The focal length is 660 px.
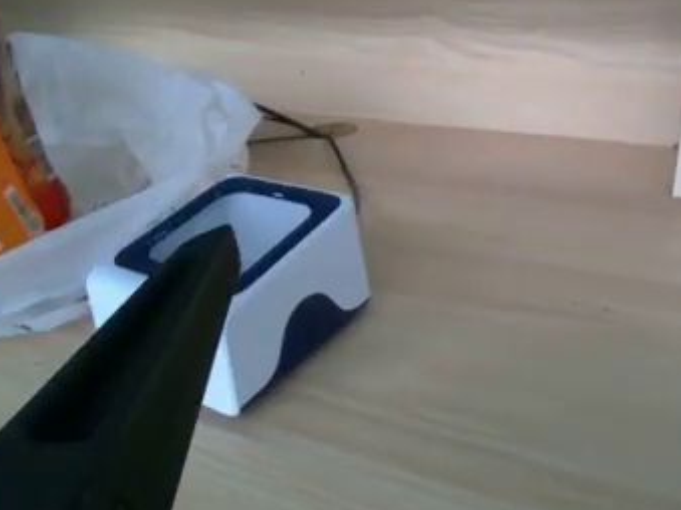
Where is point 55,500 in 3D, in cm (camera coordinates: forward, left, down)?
(7.1, 2.8, 2.5)

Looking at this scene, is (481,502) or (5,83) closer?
(481,502)

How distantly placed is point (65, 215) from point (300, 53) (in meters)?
0.283

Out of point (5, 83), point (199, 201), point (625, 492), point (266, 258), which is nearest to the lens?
point (625, 492)

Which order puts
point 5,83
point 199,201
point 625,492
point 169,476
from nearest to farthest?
point 169,476, point 625,492, point 199,201, point 5,83

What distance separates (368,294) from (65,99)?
1.152 ft

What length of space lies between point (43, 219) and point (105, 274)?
200 mm

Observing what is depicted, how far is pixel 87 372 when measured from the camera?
0.290 ft

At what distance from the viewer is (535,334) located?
1.132 feet

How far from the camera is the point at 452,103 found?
2.063 feet

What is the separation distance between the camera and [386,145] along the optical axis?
61.5cm

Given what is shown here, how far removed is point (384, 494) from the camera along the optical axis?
271 mm

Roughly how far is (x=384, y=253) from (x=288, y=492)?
0.197m

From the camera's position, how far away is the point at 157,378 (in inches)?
3.54

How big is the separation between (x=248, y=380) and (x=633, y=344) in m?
0.193

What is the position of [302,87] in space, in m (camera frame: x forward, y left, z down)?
(0.711, 0.038, -0.174)

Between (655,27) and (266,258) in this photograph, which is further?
(655,27)

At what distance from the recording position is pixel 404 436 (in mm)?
296

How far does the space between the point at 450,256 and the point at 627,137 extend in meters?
0.241

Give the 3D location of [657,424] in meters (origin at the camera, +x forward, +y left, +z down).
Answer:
(0.277, -0.140, 0.076)

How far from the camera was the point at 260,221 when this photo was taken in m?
0.362

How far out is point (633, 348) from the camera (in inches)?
12.70

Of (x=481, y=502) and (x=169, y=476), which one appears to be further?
(x=481, y=502)
